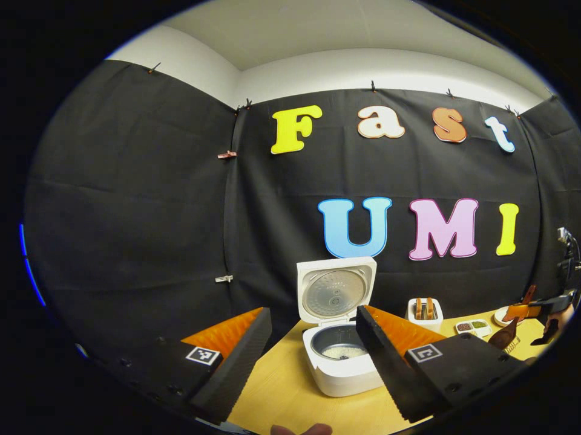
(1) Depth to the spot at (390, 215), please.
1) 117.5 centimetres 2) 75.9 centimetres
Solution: 2)
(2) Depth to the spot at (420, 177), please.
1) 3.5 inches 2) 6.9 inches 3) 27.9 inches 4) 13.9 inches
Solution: 3)
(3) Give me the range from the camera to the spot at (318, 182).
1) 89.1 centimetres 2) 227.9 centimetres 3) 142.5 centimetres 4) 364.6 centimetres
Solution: 1)
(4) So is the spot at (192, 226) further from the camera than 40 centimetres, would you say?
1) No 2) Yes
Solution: 2)
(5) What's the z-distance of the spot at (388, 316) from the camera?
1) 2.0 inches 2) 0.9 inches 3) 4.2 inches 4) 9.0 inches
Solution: 3)
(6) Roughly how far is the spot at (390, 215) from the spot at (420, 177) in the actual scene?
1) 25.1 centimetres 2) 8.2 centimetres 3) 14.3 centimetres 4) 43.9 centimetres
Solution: 1)
